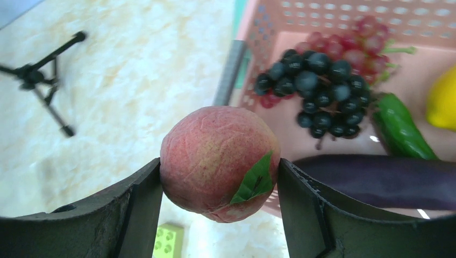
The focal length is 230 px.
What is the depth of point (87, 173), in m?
0.400
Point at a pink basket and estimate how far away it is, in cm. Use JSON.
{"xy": [322, 11], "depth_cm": 23.7}
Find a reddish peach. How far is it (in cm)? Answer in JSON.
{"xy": [212, 156], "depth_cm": 11.6}
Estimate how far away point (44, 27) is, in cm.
50.9
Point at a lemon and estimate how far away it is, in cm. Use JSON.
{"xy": [443, 99], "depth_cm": 18.8}
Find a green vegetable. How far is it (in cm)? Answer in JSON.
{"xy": [400, 126], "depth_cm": 21.1}
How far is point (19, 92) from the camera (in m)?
0.513
